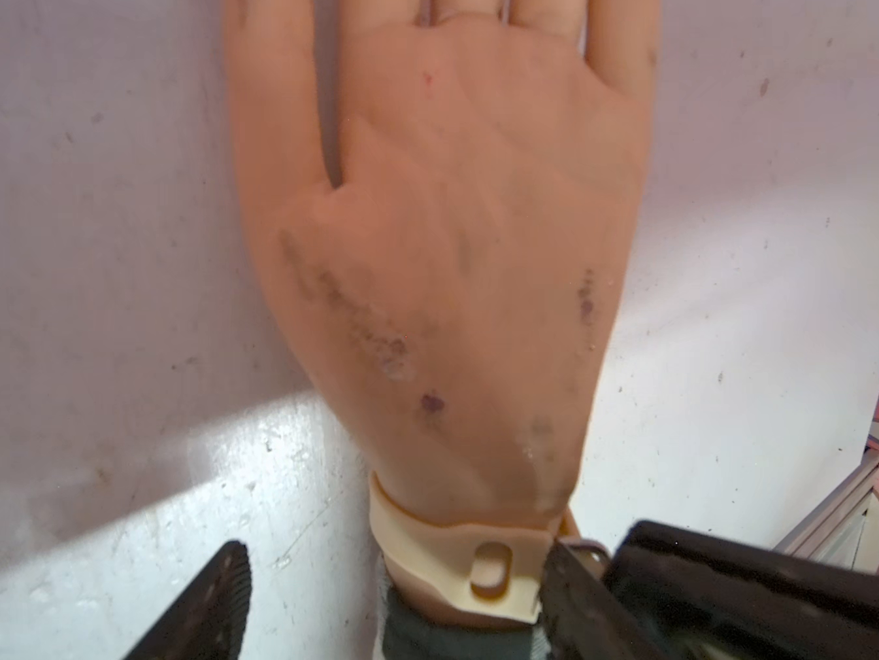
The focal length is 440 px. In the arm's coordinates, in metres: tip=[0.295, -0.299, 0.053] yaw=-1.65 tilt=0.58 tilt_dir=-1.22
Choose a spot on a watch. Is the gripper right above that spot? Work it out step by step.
Watch: pixel (458, 561)
Where the gripper would land: (318, 476)
Offset right in the picture ≈ 0.021 m
Offset up in the picture ≈ -0.007 m
Picture right, in the arm's axes = (cos(yaw), sin(yaw)) = (cos(-1.65), sin(-1.65)) = (-0.079, -0.997)
Picture up, in the arm's axes = (-sin(yaw), cos(yaw)) = (0.997, -0.079)
Move = offset right · picture right + offset up · picture up = 0.021 · (-0.079, -0.997) + (-0.007) · (0.997, -0.079) = (-0.009, -0.020) m
Target = tip + move = (0.295, -0.299) + (-0.009, -0.020) = (0.286, -0.319) m
Length of the move = √((-0.009)² + (-0.020)²) = 0.022 m
Lined up (within 0.02 m)? 0.022 ≥ 0.02, so no
